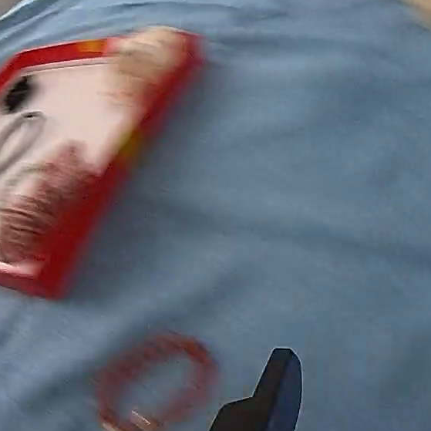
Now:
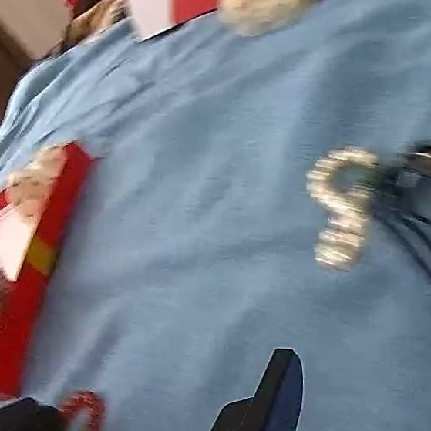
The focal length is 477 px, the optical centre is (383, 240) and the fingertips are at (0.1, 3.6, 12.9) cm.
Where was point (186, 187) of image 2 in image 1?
[344, 156]
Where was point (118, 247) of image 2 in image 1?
[242, 182]
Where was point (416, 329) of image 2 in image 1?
out of view
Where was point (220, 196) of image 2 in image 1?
[389, 185]
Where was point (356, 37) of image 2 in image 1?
out of view
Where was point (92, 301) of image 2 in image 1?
[198, 231]
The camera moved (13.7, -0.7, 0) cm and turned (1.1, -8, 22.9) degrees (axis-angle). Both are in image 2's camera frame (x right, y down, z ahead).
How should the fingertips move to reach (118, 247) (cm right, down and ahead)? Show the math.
Match in image 1: (242, 182)
Lens distortion: too large to triangulate
Depth by eye ≈ 30.7 cm
Right of the camera ≈ -19.2 cm
Down from the camera ≈ 0.5 cm
From the fingertips = (right, down, depth) - fingertips = (-19.2, 0.5, 30.7) - (0.1, 3.6, 12.9) = (-19.3, -3.1, 17.8) cm
Would the fingertips close on that exact spot? no
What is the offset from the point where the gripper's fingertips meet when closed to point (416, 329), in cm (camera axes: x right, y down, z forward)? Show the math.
Match in image 1: out of view, so can't triangulate
Depth by eye ≈ 18.9 cm
Right of the camera = (x - centre x) · depth / focal length = (416 - 383) · 18.9 / 477 = 1.3 cm
Down from the camera = (y - centre y) · depth / focal length = (329 - 240) · 18.9 / 477 = 3.5 cm
From the fingertips = (right, down, depth) - fingertips = (1.3, 3.5, 18.9) - (0.1, 3.6, 12.9) = (1.2, -0.1, 6.0) cm
Would the fingertips close on that exact spot? no
